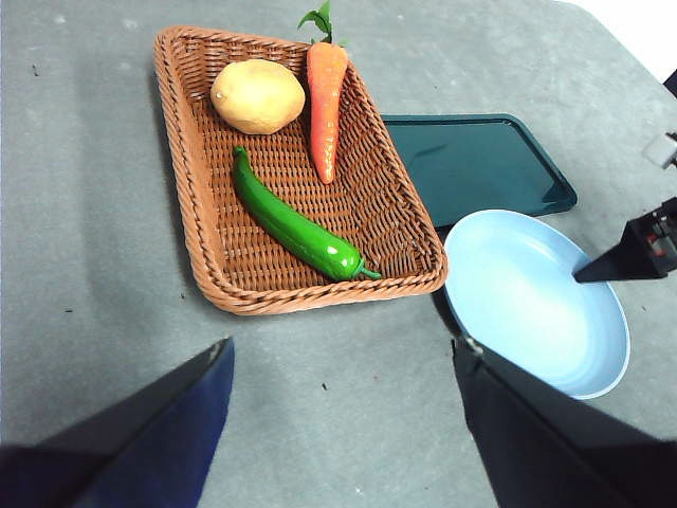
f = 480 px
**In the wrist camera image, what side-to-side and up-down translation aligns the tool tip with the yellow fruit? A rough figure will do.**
left 0.07 m, up 0.06 m

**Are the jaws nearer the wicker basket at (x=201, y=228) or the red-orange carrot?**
the wicker basket

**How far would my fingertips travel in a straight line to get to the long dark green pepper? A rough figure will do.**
0.25 m

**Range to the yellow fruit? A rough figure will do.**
0.41 m

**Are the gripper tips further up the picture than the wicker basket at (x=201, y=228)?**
no

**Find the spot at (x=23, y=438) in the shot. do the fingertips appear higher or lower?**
higher

